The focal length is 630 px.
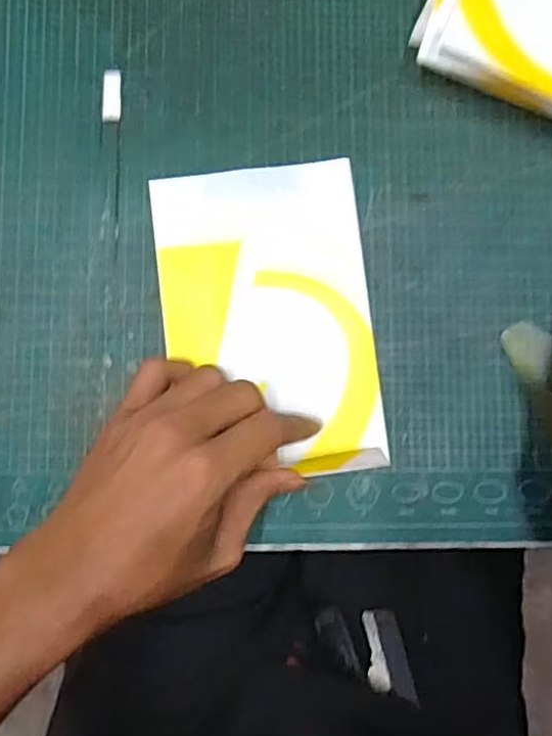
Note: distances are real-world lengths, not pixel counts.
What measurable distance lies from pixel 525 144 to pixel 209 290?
0.208m

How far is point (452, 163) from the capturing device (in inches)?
14.66

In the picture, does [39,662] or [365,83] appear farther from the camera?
[365,83]

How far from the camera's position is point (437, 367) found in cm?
35.8

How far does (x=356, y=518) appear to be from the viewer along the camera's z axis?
35.3 cm

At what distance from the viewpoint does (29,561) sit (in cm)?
28.3

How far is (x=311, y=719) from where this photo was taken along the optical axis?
0.422 metres

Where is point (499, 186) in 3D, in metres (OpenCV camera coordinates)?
(0.132, -0.107, 0.372)

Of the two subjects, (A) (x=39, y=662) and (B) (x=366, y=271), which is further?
(B) (x=366, y=271)

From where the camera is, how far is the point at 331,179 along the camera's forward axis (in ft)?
1.200

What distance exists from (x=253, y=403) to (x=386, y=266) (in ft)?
0.395

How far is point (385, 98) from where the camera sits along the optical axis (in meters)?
0.374

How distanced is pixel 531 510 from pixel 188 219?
255 mm

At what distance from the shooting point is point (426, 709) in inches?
16.48

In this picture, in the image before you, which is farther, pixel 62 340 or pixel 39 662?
pixel 62 340

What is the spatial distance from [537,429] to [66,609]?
0.263 m

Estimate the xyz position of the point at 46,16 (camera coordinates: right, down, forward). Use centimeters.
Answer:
(-13.5, -20.7, 36.7)

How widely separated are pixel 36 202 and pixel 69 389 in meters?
0.108

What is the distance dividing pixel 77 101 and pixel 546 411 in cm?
32.5

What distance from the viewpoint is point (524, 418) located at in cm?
36.0

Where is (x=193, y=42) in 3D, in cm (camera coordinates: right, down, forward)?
(-4.9, -19.4, 37.3)
